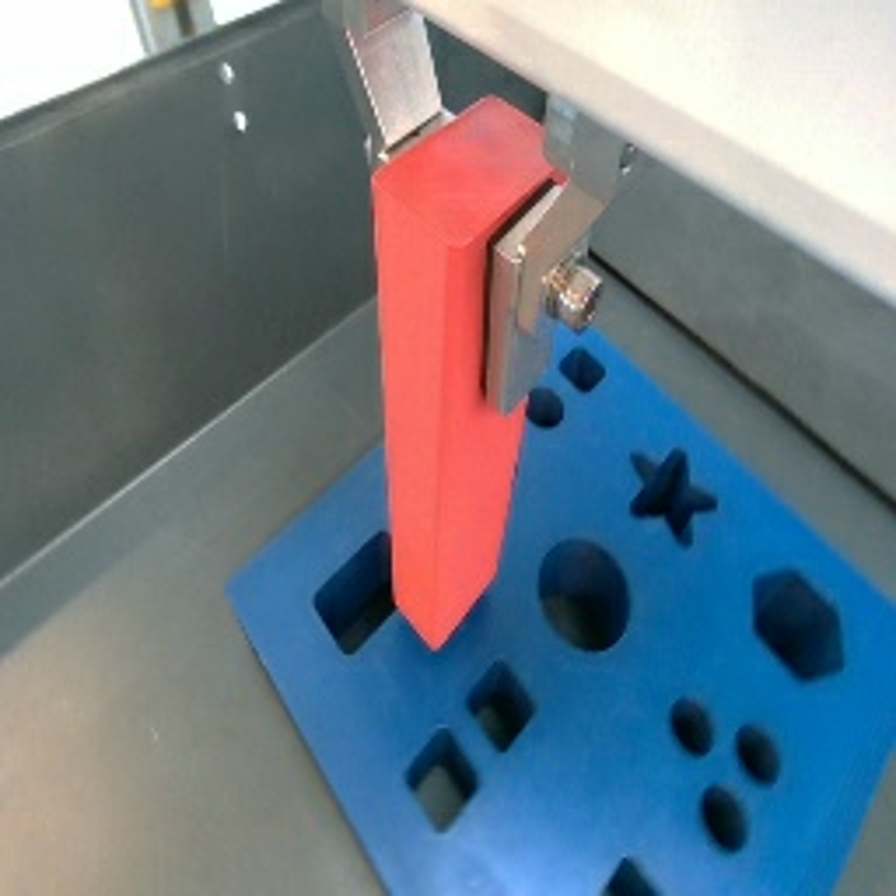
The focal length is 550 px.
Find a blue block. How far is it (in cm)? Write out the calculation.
Location: (666, 684)
Endpoints: (352, 823), (814, 540)
Apparent span = √((814 - 352)² + (823 - 540)²) = 542 px
Actual span ≈ 23.5 cm
Depth = focal length · actual span / apparent span = 550 · 23.5 / 542 = 23.8 cm
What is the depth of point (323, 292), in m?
0.373
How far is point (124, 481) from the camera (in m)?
0.321
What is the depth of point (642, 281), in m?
0.406
